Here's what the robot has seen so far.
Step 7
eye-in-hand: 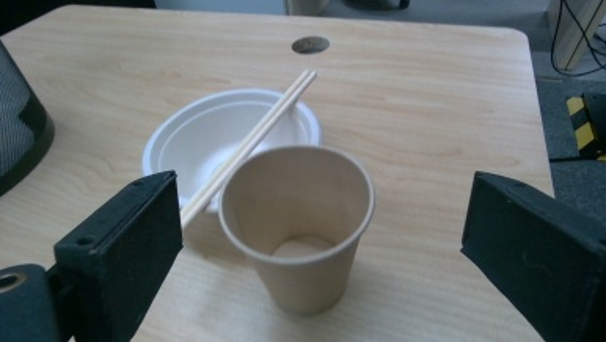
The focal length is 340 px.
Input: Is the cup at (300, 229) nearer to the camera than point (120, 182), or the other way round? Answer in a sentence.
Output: The closer one is the cup at (300, 229).
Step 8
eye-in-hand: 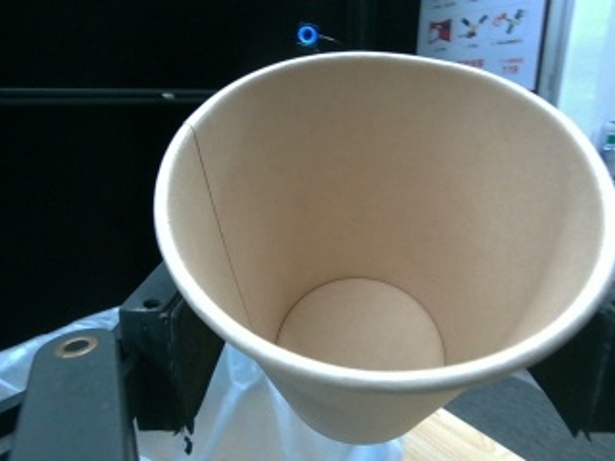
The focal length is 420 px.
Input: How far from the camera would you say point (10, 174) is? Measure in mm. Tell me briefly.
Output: Depth: 1051 mm.
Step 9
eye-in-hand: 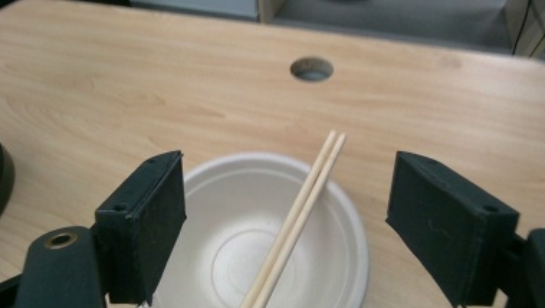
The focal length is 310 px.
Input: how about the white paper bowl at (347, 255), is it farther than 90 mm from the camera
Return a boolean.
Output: true
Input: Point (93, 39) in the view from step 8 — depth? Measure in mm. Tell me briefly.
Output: Close to 1076 mm.
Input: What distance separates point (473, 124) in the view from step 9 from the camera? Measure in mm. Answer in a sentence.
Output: It's roughly 299 mm from the lens.
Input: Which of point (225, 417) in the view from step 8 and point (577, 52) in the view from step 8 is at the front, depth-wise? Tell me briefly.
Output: Point (225, 417) in the view from step 8, I think.
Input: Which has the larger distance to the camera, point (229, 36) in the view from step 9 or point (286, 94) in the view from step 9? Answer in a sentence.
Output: I'd go with point (229, 36) in the view from step 9.
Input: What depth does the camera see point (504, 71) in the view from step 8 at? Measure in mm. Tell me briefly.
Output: 1376 mm or so.
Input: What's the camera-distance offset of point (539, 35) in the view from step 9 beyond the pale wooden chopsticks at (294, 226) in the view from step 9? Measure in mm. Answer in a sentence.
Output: Depth difference is 1054 mm.
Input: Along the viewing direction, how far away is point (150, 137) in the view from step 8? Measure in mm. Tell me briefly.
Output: Somewhere near 1231 mm.
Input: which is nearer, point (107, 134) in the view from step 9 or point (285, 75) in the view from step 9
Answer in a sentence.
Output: Point (107, 134) in the view from step 9 is closer to the camera.
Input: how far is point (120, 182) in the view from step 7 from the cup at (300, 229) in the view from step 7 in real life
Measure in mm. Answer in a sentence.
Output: I'd say 176 mm.
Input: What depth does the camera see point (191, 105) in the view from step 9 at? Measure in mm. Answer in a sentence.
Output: The depth is 331 mm.
